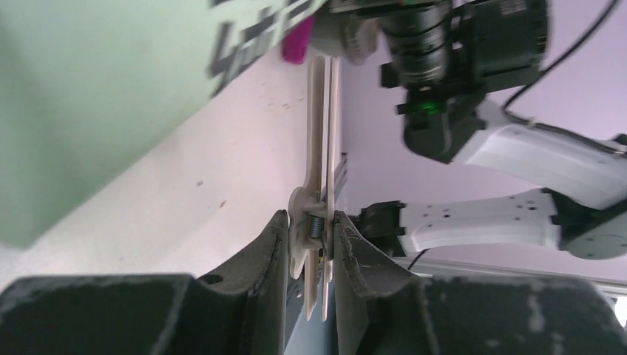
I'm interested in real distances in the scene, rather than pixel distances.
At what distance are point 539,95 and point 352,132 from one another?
1.344ft

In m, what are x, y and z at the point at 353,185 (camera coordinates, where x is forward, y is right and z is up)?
(0.852, 0.102, -0.017)

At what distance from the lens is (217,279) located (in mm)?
71

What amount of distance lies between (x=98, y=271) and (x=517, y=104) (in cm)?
79.2

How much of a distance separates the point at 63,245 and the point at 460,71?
0.308 m

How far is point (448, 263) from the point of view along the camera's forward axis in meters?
0.860

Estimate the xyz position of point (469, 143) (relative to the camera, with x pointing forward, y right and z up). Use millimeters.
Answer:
(318, 155, 36)

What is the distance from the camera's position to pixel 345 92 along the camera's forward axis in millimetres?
763

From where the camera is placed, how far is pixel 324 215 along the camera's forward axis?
0.142 metres

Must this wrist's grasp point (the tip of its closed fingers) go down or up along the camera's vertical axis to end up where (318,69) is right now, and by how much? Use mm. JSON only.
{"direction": "up", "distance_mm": 65}

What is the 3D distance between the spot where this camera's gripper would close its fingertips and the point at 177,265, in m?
0.109

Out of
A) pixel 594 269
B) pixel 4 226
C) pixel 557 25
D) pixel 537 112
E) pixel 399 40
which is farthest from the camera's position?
pixel 594 269

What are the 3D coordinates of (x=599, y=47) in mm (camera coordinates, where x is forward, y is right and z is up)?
(617, 556, 257)

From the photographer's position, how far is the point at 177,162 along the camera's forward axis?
19.6 cm

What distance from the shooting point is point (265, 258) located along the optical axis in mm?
89

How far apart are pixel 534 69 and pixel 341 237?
256 mm

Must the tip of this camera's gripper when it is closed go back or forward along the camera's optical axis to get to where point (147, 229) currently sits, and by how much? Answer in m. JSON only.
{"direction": "forward", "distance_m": 0.027}

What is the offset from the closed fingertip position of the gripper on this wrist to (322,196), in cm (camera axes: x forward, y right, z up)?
(0.4, 0.5, 0.9)

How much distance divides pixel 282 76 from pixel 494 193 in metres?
0.641

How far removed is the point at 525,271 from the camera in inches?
31.72

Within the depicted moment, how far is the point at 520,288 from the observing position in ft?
0.108

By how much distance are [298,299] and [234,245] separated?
216 mm

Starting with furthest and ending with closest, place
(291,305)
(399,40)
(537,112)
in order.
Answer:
(537,112) → (291,305) → (399,40)

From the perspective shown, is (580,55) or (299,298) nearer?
(299,298)

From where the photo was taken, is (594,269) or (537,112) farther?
(594,269)

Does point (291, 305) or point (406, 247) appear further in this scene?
point (406, 247)

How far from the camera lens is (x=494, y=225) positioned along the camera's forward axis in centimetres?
42.0
